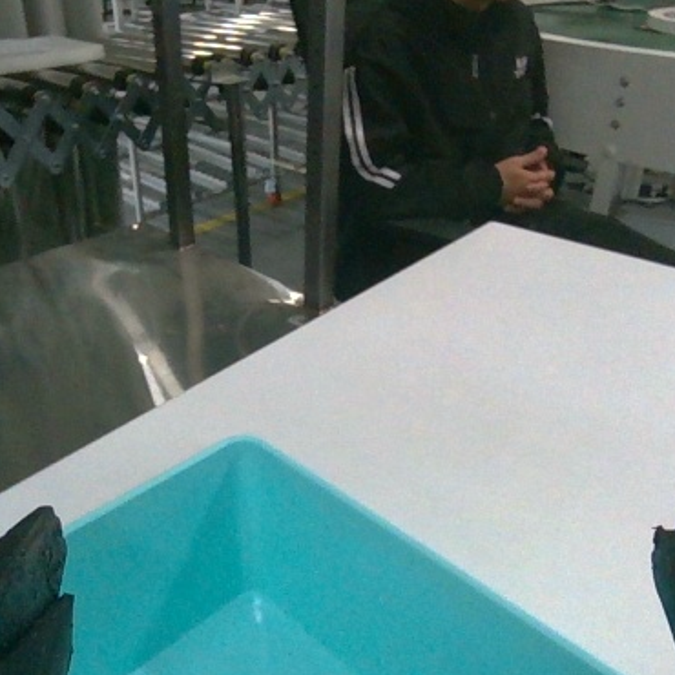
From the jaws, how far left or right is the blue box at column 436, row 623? right by 4.6 cm
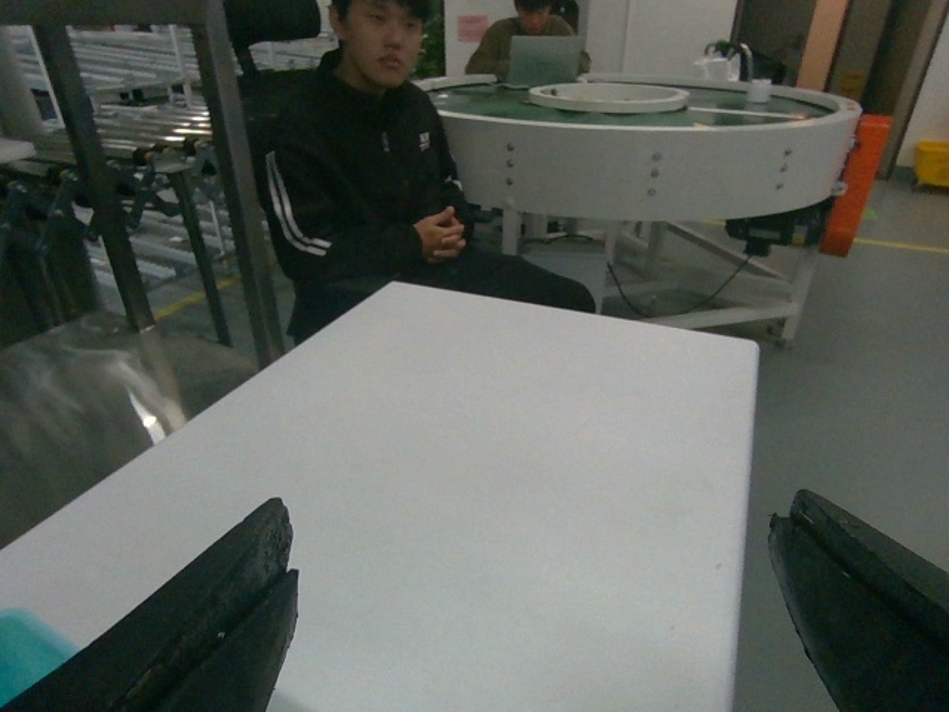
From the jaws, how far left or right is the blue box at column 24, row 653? left by 21.4 cm
